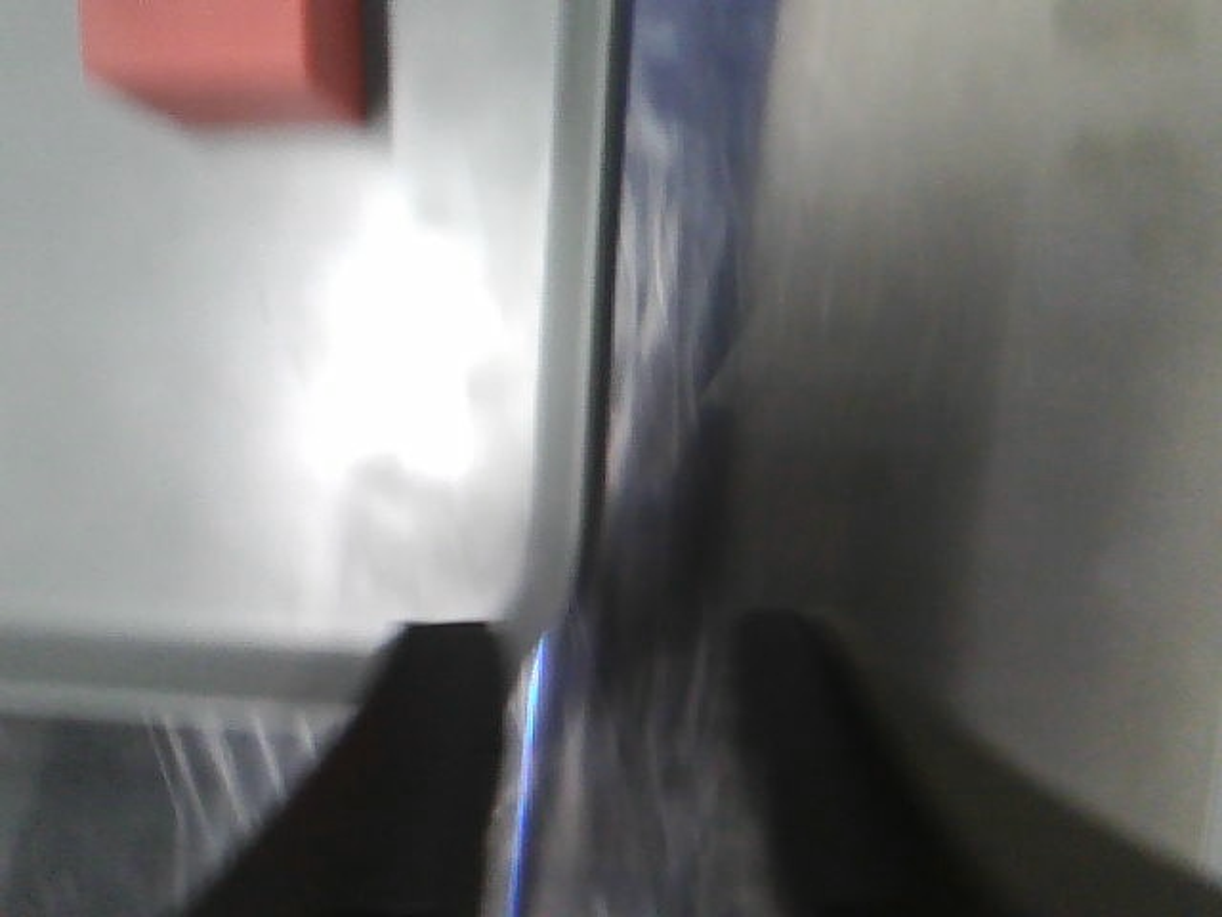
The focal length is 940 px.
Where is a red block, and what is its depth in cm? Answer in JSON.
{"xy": [210, 62], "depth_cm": 15.2}
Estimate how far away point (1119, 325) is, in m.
0.19
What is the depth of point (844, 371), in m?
0.19
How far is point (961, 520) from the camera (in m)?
0.19
